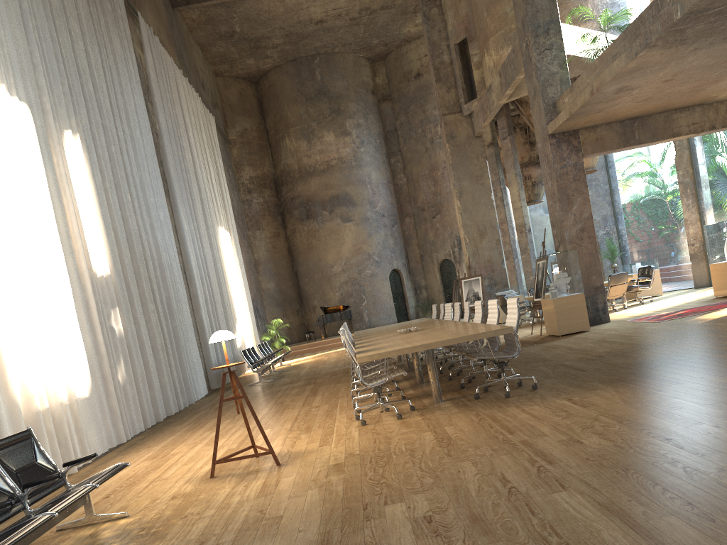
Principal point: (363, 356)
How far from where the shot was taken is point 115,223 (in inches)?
383

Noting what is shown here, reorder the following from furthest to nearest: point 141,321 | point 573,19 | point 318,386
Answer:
point 573,19 → point 318,386 → point 141,321

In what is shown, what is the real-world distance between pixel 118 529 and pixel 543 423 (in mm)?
3423

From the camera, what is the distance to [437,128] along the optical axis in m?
25.5

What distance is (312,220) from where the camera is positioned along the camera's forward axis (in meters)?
25.8

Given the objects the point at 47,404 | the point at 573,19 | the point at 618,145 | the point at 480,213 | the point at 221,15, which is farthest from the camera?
the point at 221,15

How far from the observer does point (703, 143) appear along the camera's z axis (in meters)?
36.0

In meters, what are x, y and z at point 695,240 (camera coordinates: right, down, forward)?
(8.91, -3.13, 16.74)

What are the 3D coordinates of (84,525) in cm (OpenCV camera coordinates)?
(-216, 131, 483)

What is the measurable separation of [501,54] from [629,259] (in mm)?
16705

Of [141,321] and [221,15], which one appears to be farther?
[221,15]

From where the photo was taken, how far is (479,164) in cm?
1907

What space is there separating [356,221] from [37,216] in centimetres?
1896

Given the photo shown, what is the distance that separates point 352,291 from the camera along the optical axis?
25713 millimetres

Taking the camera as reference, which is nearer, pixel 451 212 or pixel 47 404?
pixel 47 404

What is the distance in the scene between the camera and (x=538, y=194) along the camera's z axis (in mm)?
21288

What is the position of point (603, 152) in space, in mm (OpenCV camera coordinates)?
(4706, -4020, 12253)

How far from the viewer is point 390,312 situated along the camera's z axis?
85.6 feet

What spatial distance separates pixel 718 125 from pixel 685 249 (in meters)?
25.0

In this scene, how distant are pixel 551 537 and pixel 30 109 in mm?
7796

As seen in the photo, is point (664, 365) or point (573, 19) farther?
point (573, 19)

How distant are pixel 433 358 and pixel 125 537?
3944 mm

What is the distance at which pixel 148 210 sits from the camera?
11618 mm
